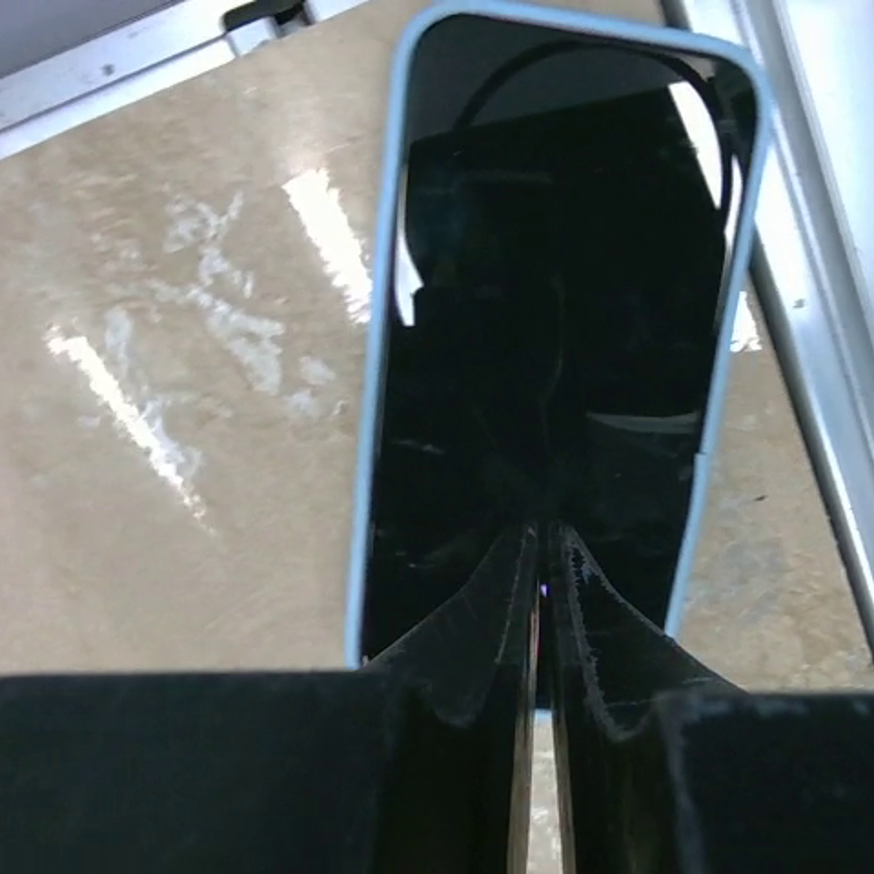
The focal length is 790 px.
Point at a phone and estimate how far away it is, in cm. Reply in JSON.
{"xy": [574, 146], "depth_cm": 15.4}
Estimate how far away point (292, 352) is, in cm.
17.2
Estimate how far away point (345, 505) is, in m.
0.182
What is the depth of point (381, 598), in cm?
17.5
